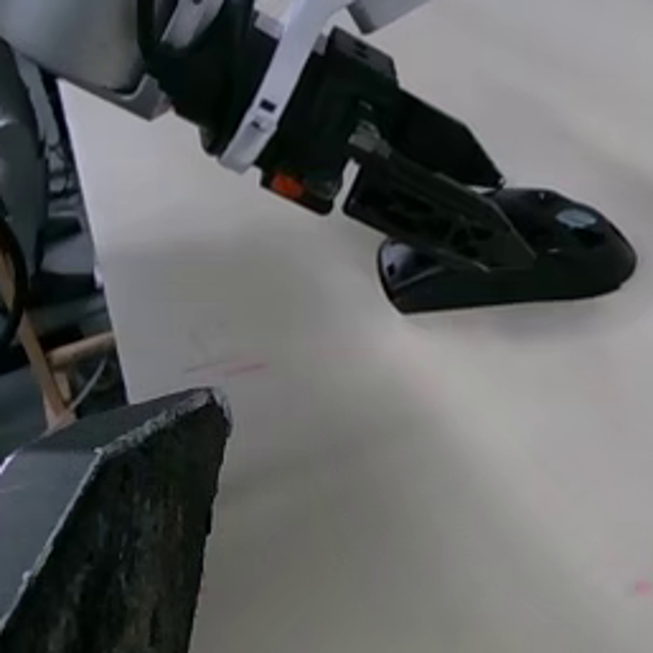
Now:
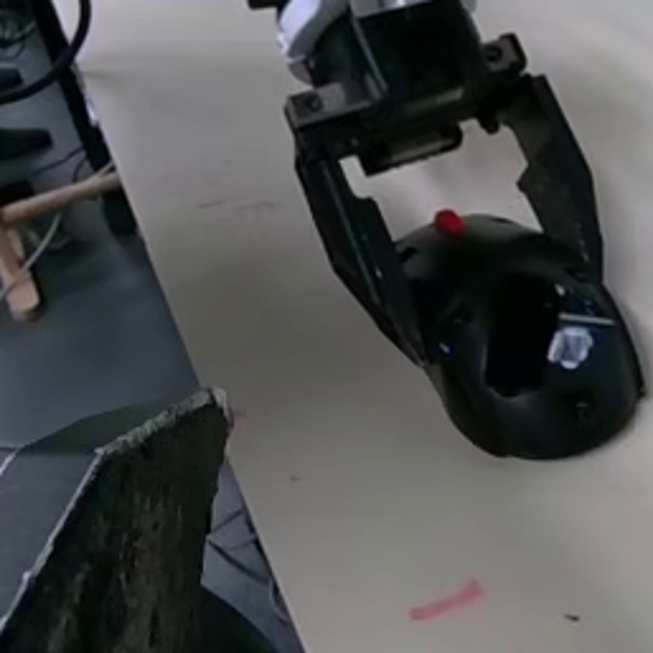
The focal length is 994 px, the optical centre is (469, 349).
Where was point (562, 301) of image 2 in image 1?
moved
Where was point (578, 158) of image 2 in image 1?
moved
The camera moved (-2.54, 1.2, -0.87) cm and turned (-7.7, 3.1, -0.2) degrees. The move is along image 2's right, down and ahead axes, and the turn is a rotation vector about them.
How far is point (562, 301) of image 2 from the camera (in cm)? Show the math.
Same point in image 1: it moved, so can't triangulate
Estimated depth ~ 29.5 cm
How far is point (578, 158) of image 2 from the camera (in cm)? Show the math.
Same point in image 1: it moved, so can't triangulate
Estimated depth ~ 32.8 cm
